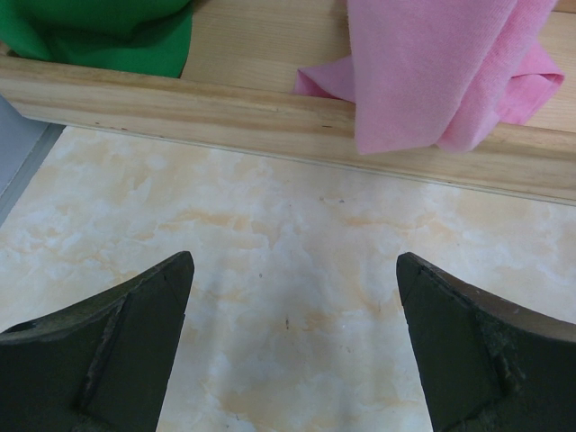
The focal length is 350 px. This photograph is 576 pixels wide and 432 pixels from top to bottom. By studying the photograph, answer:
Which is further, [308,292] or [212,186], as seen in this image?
[212,186]

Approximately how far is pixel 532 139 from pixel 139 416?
237 mm

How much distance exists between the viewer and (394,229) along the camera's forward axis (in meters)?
0.237

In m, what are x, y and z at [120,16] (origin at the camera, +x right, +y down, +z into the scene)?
(-0.135, -0.156, 0.271)

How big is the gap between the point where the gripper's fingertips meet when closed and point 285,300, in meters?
0.074

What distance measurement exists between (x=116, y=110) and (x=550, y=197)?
31.5 cm

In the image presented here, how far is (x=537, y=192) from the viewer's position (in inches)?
9.38

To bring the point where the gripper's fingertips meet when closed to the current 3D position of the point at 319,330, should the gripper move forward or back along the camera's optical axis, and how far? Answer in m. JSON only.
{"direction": "forward", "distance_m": 0.057}

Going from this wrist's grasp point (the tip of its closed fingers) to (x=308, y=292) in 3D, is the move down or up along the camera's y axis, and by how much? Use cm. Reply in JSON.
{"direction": "down", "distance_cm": 2.8}

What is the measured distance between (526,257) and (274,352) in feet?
0.561

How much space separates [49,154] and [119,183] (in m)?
0.069

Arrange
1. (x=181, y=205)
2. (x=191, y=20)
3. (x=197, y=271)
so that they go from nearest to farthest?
(x=197, y=271)
(x=181, y=205)
(x=191, y=20)

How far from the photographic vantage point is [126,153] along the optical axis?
10.76 inches

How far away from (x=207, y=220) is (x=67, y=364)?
0.173 m

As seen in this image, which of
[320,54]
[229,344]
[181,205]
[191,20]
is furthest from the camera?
[191,20]

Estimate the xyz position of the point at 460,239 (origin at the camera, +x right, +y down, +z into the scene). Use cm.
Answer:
(11.1, 1.5, 23.2)

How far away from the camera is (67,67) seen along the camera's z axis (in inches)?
9.70

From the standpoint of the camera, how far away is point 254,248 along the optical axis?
0.763ft

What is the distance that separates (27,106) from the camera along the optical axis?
27.5 centimetres

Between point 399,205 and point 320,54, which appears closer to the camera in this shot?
point 399,205

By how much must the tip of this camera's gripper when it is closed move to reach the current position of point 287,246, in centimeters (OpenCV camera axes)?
(-0.4, 0.0, 8.4)

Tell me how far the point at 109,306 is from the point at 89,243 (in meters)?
0.170

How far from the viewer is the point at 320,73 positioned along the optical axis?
0.791ft

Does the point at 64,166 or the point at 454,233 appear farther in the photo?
the point at 64,166

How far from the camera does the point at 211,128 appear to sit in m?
0.253

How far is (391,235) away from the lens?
0.235 m

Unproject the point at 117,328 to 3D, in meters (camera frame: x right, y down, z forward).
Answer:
(-0.046, 0.029, 0.092)
